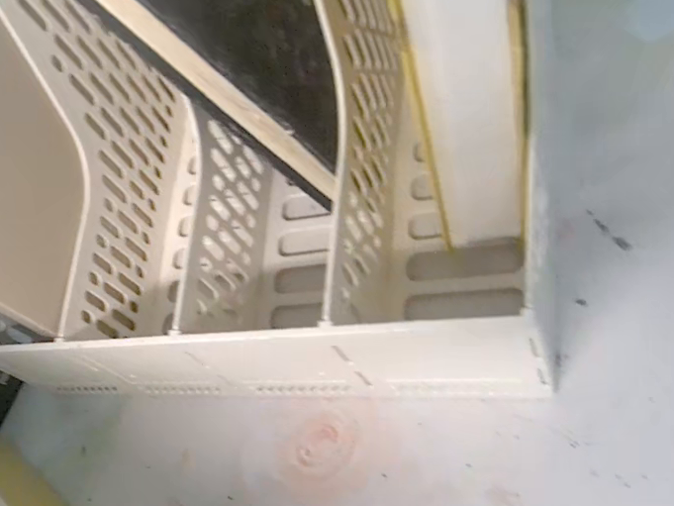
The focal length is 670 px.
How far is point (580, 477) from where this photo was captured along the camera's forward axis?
344 millimetres

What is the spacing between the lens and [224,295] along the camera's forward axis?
39.0cm

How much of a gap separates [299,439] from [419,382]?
0.254ft

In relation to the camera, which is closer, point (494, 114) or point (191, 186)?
point (494, 114)

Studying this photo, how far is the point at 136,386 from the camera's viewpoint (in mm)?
419

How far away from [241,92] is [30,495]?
260 millimetres

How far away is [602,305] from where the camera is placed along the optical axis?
14.79 inches

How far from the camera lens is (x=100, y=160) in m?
0.412

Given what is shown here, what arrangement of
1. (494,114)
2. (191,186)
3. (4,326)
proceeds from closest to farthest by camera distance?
(494,114)
(4,326)
(191,186)

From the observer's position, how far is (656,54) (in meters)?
0.428

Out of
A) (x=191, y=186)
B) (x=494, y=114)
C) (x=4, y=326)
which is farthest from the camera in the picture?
(x=191, y=186)

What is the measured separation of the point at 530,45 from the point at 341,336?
0.406ft

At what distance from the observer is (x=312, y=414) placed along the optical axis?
15.46 inches

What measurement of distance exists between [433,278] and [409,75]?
14.6 cm

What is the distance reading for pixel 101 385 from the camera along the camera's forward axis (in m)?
0.429

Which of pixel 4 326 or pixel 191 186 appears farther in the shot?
pixel 191 186

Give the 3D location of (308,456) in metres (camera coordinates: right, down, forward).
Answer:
(-0.017, 0.109, 0.383)

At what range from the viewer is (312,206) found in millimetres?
450

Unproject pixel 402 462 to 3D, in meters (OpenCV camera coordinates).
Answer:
(0.032, 0.105, 0.368)

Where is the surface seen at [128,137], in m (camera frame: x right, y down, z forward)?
(-0.139, -0.073, 0.443)

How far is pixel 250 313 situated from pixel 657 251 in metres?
0.204

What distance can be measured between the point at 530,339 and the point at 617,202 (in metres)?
0.124
